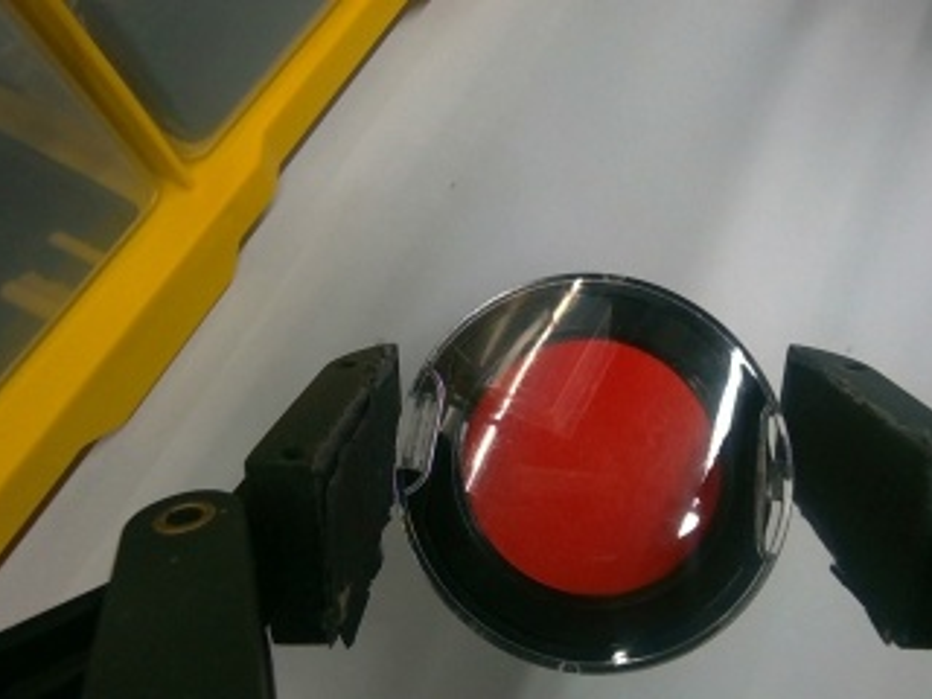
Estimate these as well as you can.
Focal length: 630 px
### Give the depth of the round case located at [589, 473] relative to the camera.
Maybe 83 millimeters.

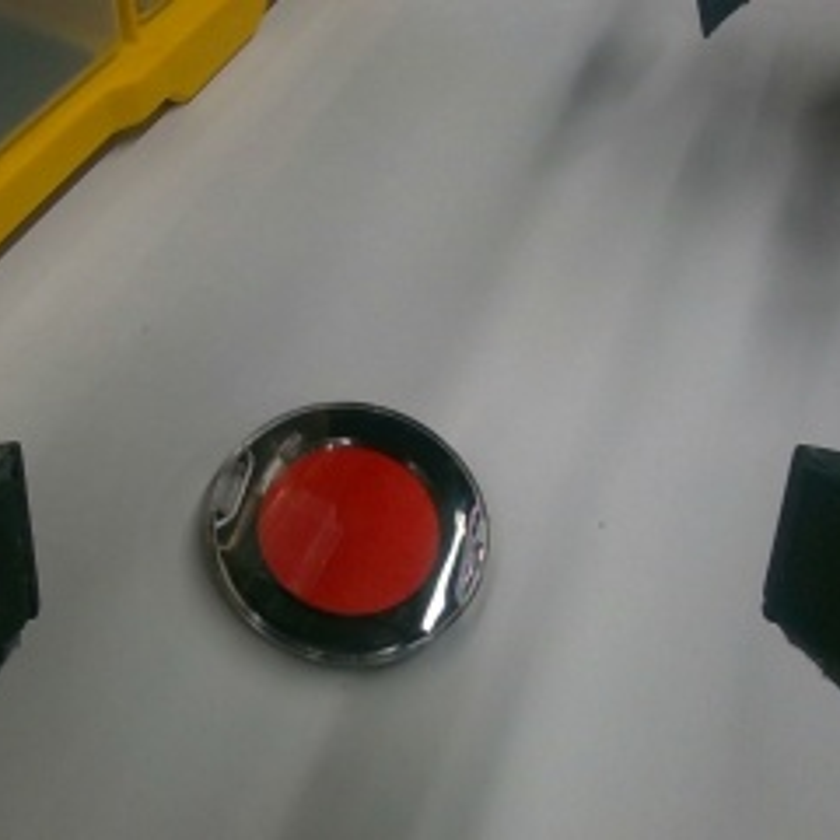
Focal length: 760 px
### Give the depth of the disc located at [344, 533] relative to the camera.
Maybe 171 millimeters.

